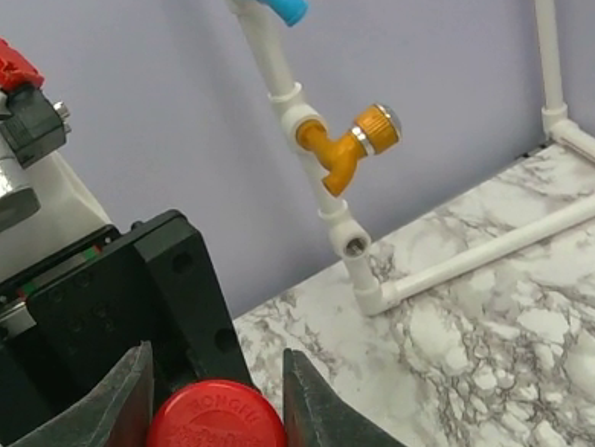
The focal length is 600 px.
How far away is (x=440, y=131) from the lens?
34.95 inches

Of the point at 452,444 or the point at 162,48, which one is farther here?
the point at 162,48

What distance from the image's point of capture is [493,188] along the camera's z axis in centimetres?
89.3

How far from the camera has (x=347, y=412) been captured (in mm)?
97

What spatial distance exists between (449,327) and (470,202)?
0.235 m

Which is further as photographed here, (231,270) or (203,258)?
(231,270)

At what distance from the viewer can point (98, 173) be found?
0.722 metres

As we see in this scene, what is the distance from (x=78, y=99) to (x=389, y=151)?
42.7cm

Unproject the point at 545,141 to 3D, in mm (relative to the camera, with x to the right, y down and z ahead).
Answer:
(375, -123, 955)

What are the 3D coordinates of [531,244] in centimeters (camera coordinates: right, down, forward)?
(29.4, 2.8, 77.9)

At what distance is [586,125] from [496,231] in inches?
8.46

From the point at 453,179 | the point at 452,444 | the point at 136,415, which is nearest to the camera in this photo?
the point at 136,415

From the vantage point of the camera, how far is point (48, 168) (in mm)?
187

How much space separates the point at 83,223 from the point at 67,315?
0.032 metres

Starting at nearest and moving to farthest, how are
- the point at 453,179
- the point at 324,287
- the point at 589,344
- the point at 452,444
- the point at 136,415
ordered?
1. the point at 136,415
2. the point at 452,444
3. the point at 589,344
4. the point at 324,287
5. the point at 453,179

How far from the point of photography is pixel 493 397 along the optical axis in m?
0.628

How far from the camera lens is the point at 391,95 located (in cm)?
83.2

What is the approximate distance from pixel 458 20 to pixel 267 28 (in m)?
0.371

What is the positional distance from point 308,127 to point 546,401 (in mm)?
362

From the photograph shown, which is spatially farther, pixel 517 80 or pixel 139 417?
pixel 517 80

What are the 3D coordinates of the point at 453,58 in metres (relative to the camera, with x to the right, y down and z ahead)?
(0.208, -0.219, 0.843)

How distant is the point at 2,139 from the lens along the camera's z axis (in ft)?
0.513

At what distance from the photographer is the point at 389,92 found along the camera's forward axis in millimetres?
829
